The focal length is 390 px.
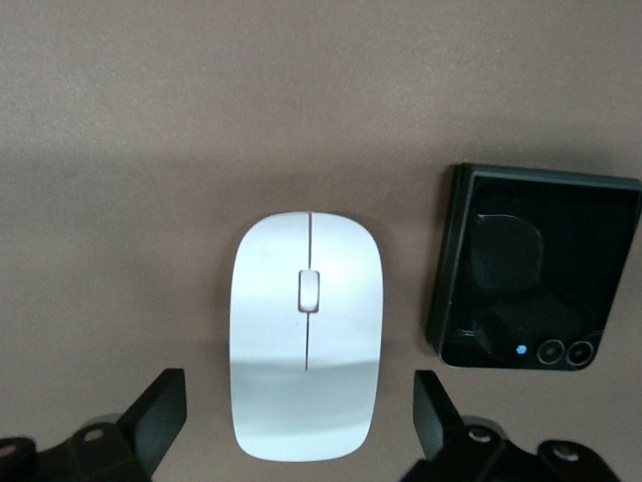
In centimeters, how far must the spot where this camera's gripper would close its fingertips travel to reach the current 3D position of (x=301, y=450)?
2.4

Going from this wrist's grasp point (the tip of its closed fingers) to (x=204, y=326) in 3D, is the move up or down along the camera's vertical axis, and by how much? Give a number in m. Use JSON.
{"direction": "up", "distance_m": 0.028}

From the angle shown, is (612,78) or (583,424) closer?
(612,78)

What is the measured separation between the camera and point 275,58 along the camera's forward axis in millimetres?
139

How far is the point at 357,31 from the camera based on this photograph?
0.14 metres

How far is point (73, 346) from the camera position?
0.16 m

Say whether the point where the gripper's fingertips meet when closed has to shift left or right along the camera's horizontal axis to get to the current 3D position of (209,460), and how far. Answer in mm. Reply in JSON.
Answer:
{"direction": "left", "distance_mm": 43}

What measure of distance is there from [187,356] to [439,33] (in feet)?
0.54

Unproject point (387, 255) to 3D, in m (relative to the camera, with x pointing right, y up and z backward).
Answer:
(0.026, -0.004, -0.162)

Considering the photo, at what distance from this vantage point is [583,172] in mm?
160

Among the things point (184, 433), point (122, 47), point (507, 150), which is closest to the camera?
point (122, 47)

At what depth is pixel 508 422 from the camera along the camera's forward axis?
188mm

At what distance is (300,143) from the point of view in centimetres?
14.7

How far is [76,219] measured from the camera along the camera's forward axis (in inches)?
5.81

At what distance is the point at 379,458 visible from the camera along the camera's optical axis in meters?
0.19

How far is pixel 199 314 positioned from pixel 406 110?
0.382 feet

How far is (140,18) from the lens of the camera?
0.13 metres

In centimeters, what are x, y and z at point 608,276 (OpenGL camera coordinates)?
(11.4, -1.3, -15.5)

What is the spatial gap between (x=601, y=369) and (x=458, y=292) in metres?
0.10

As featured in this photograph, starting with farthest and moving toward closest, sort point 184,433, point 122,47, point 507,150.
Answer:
point 184,433
point 507,150
point 122,47

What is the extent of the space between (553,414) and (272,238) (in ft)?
0.54

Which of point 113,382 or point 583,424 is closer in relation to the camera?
point 113,382

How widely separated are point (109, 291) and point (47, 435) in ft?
0.25

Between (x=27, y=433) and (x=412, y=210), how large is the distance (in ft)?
0.63

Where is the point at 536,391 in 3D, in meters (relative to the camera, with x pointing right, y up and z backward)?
(0.102, -0.070, -0.185)

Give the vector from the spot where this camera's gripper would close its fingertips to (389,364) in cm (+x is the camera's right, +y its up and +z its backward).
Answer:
(4.0, 0.9, -1.0)

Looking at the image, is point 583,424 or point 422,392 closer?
point 422,392
